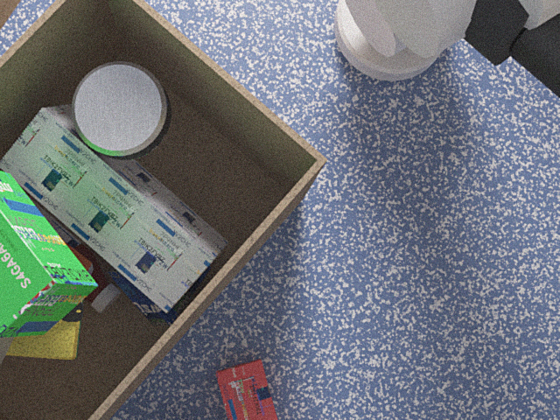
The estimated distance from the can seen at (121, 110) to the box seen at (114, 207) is 0.090m.
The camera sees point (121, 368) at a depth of 0.911m.
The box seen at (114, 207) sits 0.797m from the camera.
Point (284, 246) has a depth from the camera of 0.943m.
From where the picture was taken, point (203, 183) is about 0.943m away.
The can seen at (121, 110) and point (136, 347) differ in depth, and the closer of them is the can seen at (121, 110).
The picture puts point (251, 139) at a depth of 0.860m.
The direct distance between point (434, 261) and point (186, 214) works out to 0.284m.
